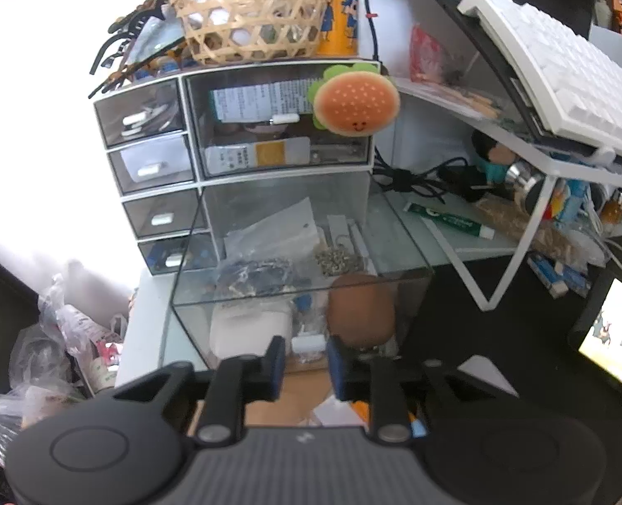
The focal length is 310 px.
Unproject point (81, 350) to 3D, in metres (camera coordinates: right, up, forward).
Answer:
(-0.355, -0.146, 0.356)

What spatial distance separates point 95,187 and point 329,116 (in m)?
0.368

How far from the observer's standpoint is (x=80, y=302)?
0.477 meters

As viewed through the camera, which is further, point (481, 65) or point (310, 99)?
point (481, 65)

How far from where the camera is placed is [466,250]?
311mm

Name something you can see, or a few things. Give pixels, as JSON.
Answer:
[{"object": "drawer", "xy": [302, 287]}]

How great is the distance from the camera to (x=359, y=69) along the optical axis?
0.599 feet

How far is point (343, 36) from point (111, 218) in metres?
0.407

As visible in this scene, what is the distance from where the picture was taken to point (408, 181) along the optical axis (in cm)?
38.3

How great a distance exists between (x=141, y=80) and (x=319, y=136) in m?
0.160

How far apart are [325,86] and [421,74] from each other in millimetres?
105

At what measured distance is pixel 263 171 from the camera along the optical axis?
0.242 metres

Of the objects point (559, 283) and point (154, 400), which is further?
point (559, 283)

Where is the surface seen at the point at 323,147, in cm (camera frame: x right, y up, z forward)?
(1.0, 8.6, 24.0)

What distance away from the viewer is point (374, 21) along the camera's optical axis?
0.933ft

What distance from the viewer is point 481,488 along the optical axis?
1.43 inches

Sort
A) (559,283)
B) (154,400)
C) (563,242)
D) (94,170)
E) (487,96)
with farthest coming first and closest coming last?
(94,170), (563,242), (559,283), (487,96), (154,400)

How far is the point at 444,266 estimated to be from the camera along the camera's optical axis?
11.34 inches
